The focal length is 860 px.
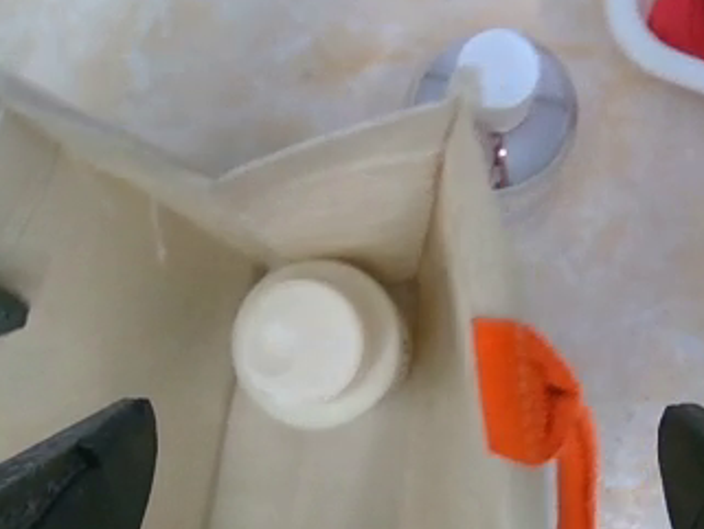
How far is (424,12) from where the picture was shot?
48.7 centimetres

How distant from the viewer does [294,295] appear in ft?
1.040

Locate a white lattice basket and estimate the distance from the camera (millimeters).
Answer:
(667, 3), 415 millimeters

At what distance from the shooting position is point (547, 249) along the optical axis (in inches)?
18.23

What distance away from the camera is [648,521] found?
44.0 cm

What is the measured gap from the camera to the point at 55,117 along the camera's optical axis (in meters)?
0.243

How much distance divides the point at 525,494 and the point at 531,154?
0.165m

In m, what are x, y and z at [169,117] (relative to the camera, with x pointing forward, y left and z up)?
(0.497, 0.101, 0.082)

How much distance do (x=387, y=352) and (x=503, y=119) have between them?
10.0 centimetres

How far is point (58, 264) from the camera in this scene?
28.7cm

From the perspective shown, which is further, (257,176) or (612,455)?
(612,455)

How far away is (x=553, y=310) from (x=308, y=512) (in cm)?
17.1

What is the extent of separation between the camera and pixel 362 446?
463 mm

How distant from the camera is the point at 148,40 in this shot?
1.654 ft

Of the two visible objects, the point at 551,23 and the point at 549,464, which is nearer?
the point at 549,464

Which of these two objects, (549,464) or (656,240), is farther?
(656,240)

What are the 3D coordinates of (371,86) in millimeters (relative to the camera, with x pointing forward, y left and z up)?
(485, -12, 99)

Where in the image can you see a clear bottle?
(498, 104)

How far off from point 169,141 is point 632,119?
0.258 meters
